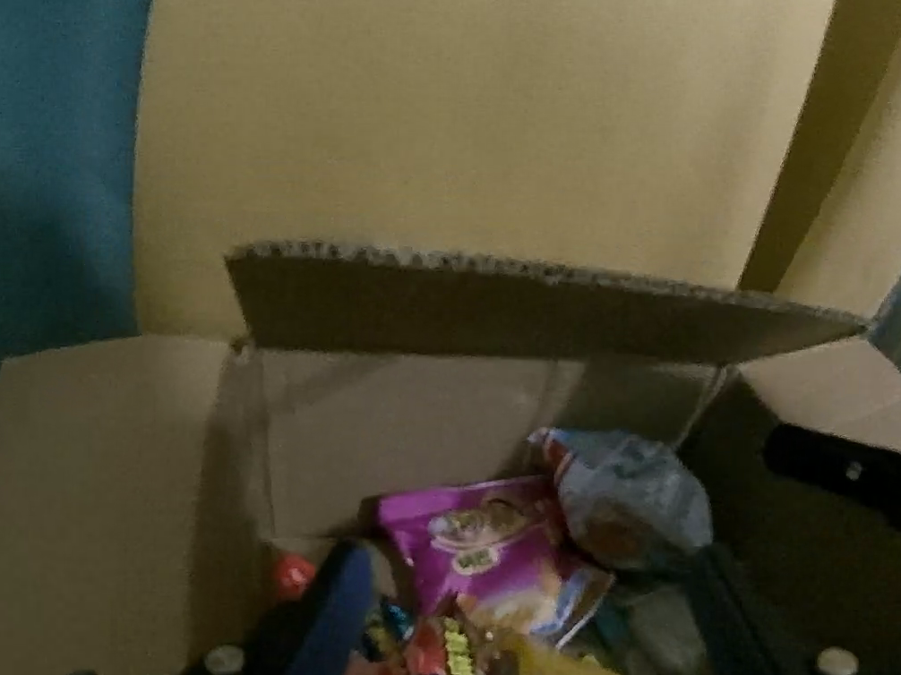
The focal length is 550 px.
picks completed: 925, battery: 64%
Operator: If you stretched a string from the purple bag located at x=494, y=551 straight to the open cardboard box located at x=81, y=515, how long would it be? Answer in a sentence.
Robot: I get 7 inches.
Operator: What's the camera's distance to the purple bag located at x=494, y=551? Tell me briefly.
Robot: Looks like 10 inches.
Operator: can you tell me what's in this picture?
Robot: it's a dim, blurry view into an open box with a pinkish-purple packet, a greyish see-through bag and some other colorful items inside, with parts of a gripper at the edges.
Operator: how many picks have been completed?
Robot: 925 picks
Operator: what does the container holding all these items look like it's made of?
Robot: it looks like it's made of brown corrugated cardboard.
Operator: Estimate the distance from the camera to the grey-blue bag located at x=628, y=496. Answer in a sentence.
Robot: The camera is 10 inches from the grey-blue bag located at x=628, y=496.
